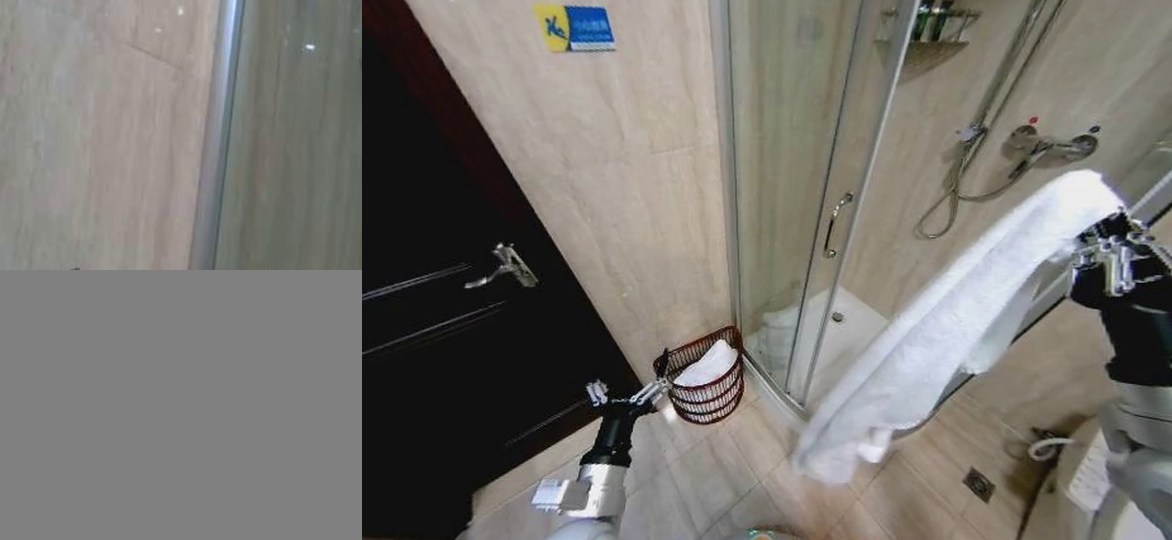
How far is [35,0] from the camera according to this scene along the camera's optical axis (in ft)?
1.840

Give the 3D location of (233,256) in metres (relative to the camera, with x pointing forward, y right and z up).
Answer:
(0.740, 0.096, -0.174)

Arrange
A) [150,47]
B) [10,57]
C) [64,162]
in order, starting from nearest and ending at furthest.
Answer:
[10,57] → [64,162] → [150,47]

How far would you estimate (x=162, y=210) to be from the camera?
0.726m

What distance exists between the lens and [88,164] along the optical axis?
2.040 ft

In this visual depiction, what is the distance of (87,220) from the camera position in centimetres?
62.1

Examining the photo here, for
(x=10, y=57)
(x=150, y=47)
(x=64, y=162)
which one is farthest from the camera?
(x=150, y=47)

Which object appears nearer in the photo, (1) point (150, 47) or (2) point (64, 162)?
(2) point (64, 162)

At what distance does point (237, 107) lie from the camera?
0.794 meters

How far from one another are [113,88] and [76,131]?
8.8 cm

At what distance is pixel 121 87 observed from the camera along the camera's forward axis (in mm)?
663

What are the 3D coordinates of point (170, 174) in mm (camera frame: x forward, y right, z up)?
(738, -23, -57)

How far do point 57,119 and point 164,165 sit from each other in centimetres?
22.2

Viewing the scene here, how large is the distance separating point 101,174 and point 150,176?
4.01 inches

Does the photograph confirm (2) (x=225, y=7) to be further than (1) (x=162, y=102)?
Yes

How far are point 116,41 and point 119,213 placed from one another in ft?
0.723

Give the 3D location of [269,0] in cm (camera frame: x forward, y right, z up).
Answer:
(80.4, 17.6, 20.3)

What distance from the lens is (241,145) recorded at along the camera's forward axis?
0.775m

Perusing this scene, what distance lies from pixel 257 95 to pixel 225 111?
69mm

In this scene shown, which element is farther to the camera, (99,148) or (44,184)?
(99,148)

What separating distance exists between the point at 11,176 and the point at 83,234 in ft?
0.456

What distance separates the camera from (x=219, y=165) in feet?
2.553

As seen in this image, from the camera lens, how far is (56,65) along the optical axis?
0.584 metres
